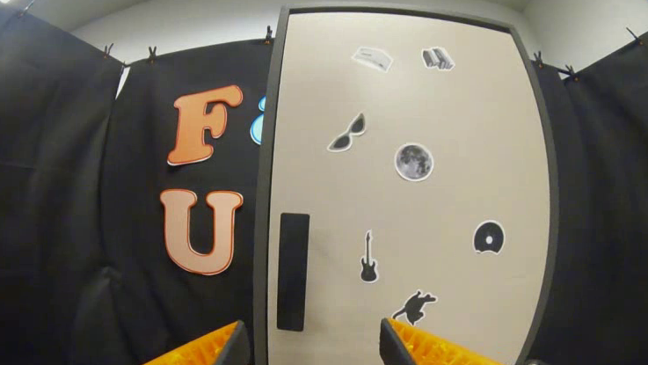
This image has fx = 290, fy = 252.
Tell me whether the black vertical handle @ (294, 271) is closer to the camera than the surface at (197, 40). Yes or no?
Yes
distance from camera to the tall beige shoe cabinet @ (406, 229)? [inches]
11.4 in
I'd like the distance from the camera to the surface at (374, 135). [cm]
30.9 cm
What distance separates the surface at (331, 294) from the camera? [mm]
284 mm
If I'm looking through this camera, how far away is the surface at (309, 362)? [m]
0.273 m
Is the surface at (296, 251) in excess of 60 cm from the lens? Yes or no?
No
